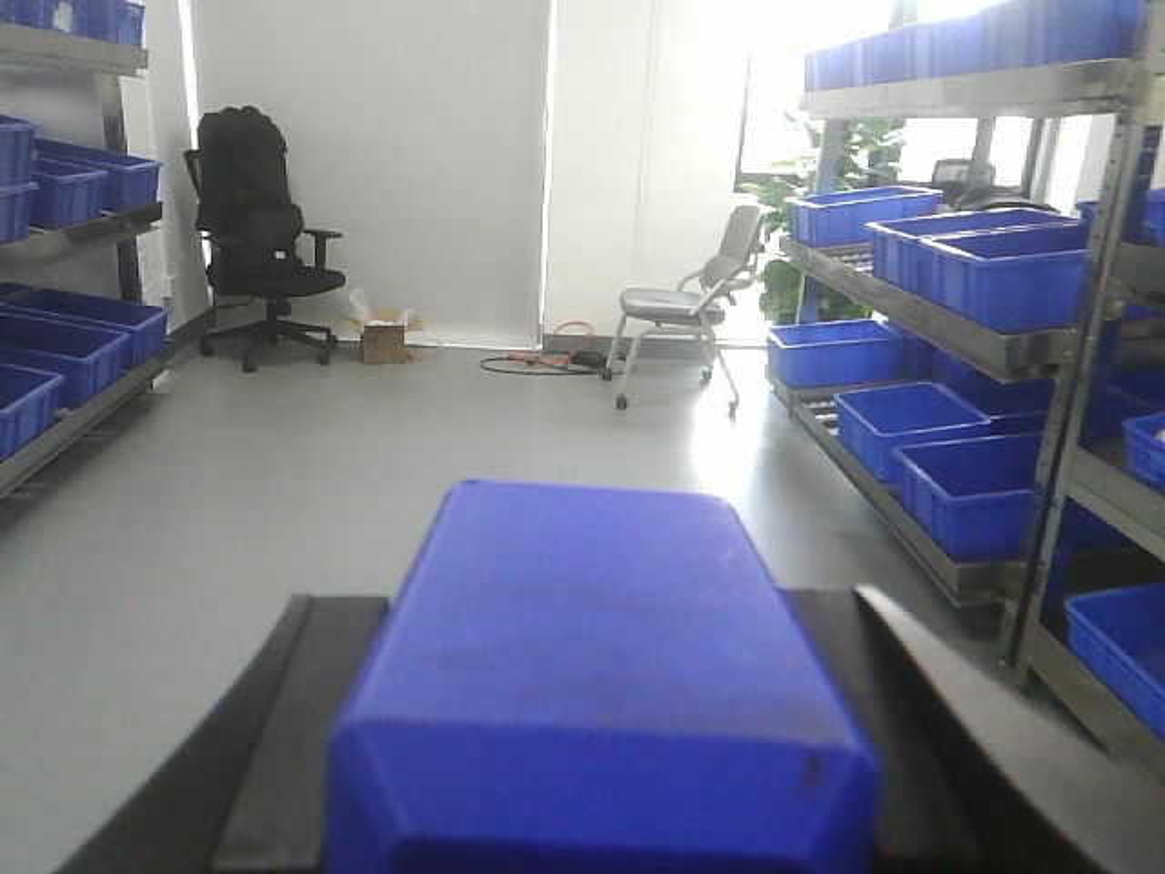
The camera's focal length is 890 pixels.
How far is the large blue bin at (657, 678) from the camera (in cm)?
7.2
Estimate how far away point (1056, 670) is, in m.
1.798
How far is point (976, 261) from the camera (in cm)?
194.9
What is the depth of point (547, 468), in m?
3.017
